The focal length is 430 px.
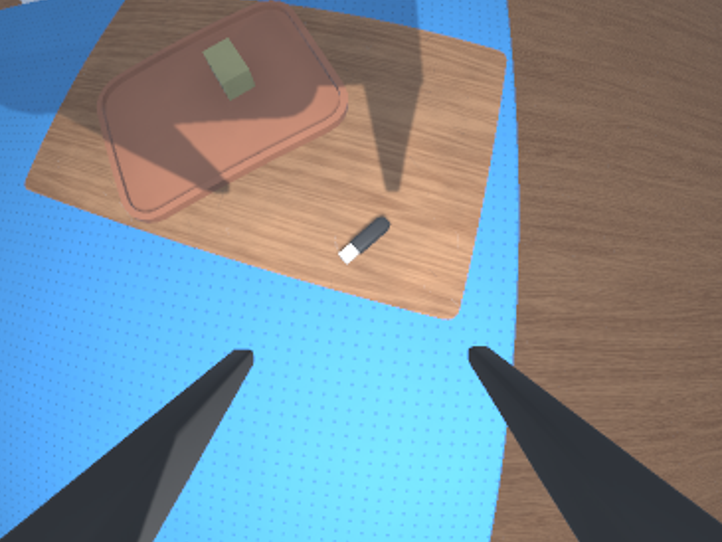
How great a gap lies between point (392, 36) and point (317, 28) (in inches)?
3.49

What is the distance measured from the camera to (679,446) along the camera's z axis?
1205 millimetres

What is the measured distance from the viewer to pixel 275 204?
0.409m

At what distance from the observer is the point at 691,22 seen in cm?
154.5

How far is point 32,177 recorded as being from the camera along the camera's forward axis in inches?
16.50

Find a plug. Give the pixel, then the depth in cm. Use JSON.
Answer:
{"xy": [364, 240], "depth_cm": 39.0}

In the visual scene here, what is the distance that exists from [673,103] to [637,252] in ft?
2.492

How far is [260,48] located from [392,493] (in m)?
0.483

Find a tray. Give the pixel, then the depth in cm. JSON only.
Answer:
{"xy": [196, 123], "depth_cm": 42.3}

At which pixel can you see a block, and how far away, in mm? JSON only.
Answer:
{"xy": [228, 68], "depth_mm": 399}

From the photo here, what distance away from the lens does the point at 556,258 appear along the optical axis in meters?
1.335

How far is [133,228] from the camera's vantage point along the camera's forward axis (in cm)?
40.7

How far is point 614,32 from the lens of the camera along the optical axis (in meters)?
1.512

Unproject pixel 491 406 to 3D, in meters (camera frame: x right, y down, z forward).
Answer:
(0.118, 0.126, 0.374)

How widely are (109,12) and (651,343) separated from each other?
1715mm

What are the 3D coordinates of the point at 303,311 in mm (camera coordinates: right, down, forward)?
(-52, 37, 391)

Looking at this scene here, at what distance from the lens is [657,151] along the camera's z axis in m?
1.405

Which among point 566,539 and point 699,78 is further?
point 699,78
